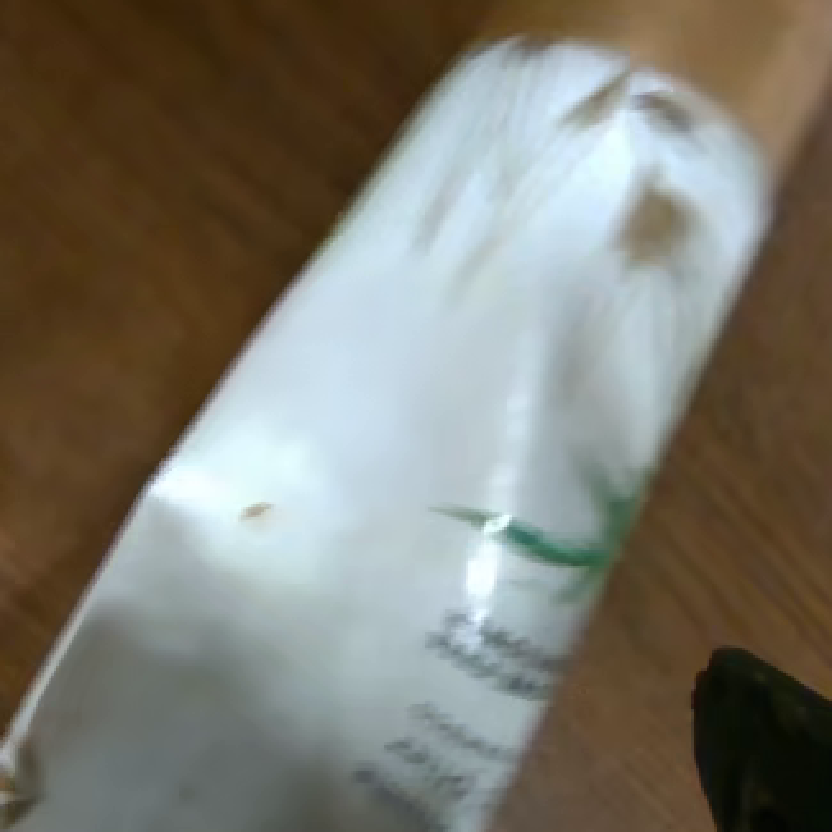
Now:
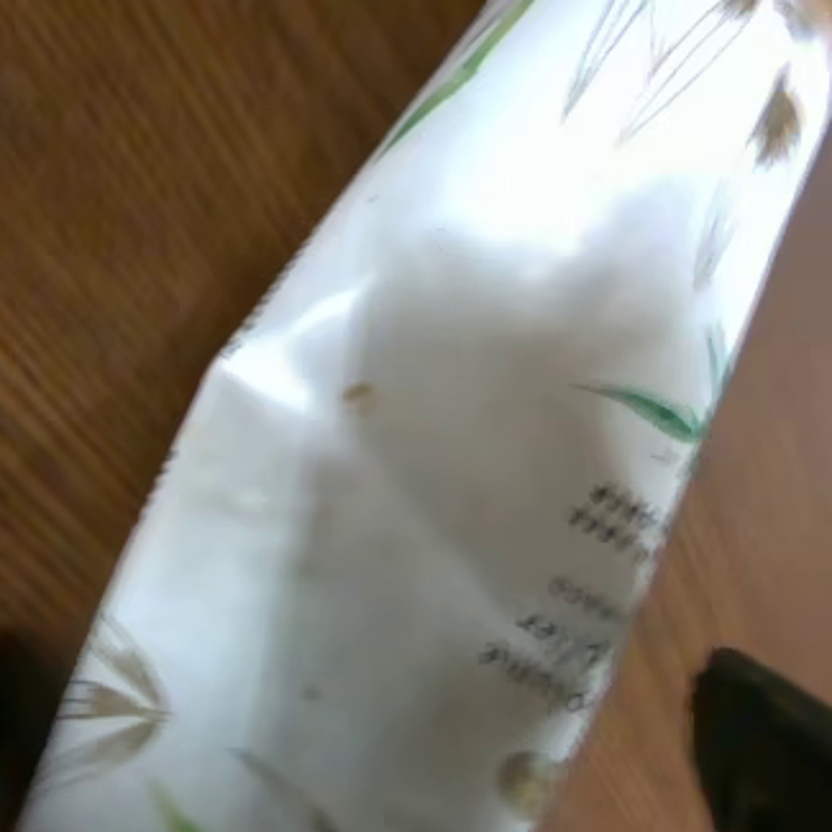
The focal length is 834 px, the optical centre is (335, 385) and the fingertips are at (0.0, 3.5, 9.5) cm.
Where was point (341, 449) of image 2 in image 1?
[240, 564]
